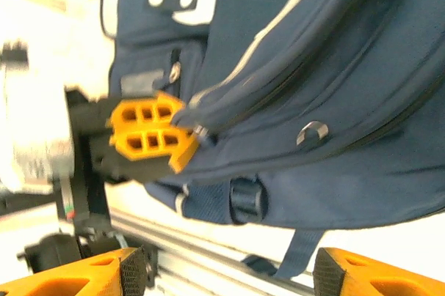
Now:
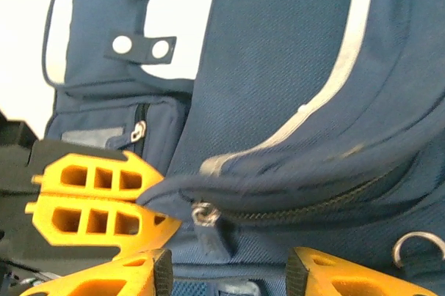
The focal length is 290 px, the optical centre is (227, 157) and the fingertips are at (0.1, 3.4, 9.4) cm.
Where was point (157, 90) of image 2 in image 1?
[185, 35]
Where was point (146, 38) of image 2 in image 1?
out of view
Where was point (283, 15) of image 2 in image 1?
out of view
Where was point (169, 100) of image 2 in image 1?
[195, 42]
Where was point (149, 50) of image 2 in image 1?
[178, 0]
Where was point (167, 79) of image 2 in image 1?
[192, 25]
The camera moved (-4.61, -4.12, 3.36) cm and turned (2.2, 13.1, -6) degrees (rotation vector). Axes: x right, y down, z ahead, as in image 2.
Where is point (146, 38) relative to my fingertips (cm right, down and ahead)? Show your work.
In image 1: out of view, so can't triangulate
Depth by eye ≈ 23.4 cm
Right of the camera = (x - centre x) × depth / focal length = (146 - 227) × 23.4 / 290 = -6.5 cm
Down from the camera = (y - centre y) × depth / focal length = (38 - 157) × 23.4 / 290 = -9.6 cm
Offset = (right, down, depth) - fingertips = (-6.5, -9.6, 23.4) - (0.1, 3.4, 9.4) = (-6.6, -13.0, 14.0) cm
Is that point where the fingertips would close? no
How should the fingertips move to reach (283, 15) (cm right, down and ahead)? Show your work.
In image 1: out of view, so can't triangulate
Depth by eye ≈ 17.3 cm
Right of the camera = (x - centre x) × depth / focal length = (283 - 227) × 17.3 / 290 = 3.3 cm
Down from the camera = (y - centre y) × depth / focal length = (15 - 157) × 17.3 / 290 = -8.5 cm
Offset = (right, down, depth) - fingertips = (3.3, -8.5, 17.3) - (0.1, 3.4, 9.4) = (3.2, -11.9, 7.9) cm
Is that point where the fingertips would close? no
